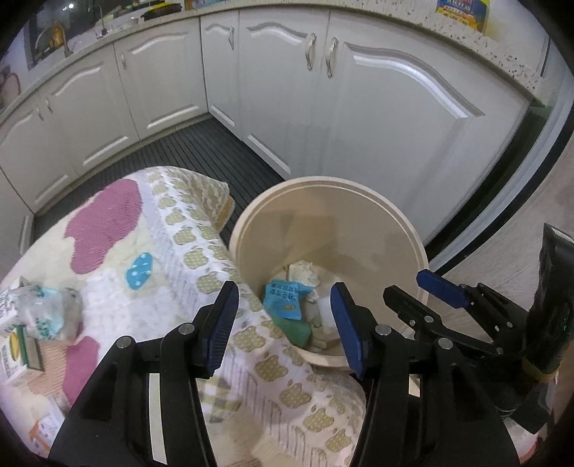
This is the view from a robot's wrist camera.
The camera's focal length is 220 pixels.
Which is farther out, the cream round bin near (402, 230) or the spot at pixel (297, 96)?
Farther: the spot at pixel (297, 96)

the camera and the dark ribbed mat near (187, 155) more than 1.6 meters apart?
nope

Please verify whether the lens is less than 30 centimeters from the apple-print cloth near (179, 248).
yep

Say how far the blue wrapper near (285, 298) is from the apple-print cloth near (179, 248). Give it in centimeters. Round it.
Somewhere around 27 centimeters.

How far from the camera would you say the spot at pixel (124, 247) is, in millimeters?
174 millimeters or so.

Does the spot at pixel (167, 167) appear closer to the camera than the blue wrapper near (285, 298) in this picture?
yep

